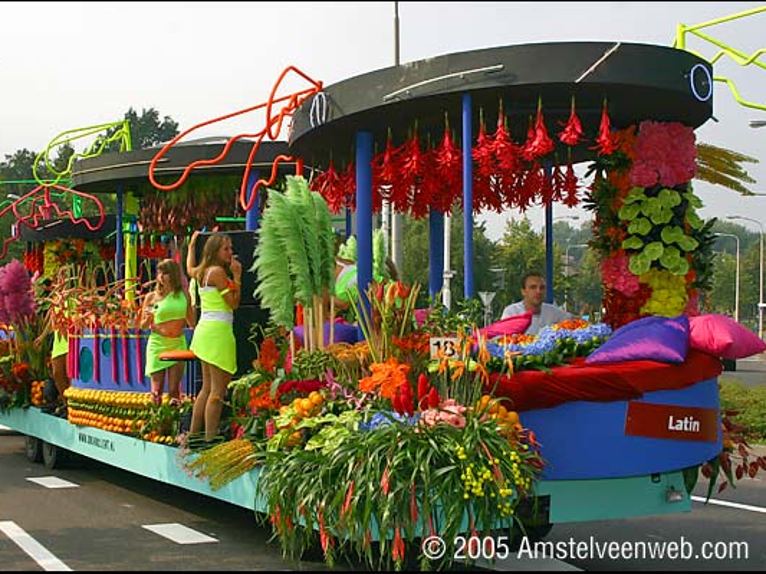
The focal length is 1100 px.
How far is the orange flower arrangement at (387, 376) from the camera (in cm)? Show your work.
Opposite edges: (397, 359), (372, 393)
Actual size ≈ 25.1 cm
Size in pixels = √((397 − 372)² + (393 − 359)²) = 42 px
Distance = focal length × actual size ÷ size in pixels = 1100 × 25.1 ÷ 42 = 657.4 cm
